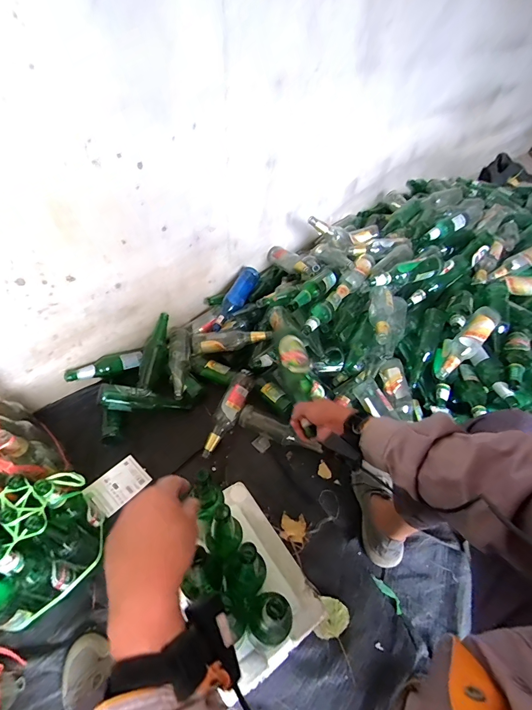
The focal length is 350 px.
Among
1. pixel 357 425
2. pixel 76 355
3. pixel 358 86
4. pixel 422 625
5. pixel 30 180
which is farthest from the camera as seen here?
pixel 358 86

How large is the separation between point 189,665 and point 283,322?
35.55 inches

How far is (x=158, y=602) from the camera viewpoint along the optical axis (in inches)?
11.38

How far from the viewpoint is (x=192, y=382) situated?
3.634 feet

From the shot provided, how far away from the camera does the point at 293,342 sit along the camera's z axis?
0.790m

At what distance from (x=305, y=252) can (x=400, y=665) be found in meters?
1.282

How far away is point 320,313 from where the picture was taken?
3.402ft

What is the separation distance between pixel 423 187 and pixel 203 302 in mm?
1425

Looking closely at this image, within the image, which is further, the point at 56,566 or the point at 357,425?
the point at 56,566

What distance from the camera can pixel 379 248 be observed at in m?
1.282

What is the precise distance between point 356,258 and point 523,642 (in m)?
1.063

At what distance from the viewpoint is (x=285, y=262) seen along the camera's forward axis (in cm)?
124.6

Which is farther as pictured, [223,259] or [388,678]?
[223,259]

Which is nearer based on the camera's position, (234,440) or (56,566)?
(56,566)

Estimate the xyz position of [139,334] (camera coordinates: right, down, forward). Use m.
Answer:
(-0.404, -0.066, 1.136)

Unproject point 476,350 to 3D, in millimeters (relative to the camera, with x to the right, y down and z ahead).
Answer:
(607, -12, 1024)

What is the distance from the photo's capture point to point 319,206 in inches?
55.09

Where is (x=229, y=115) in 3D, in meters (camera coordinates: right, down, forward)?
(-0.094, -0.608, 0.901)

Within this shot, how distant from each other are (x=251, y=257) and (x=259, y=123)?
42.0 centimetres

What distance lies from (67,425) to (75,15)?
0.862 metres

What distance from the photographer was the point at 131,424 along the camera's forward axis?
1.002 metres

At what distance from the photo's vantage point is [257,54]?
84.9cm

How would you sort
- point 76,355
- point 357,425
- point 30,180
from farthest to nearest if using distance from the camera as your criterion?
point 76,355, point 30,180, point 357,425
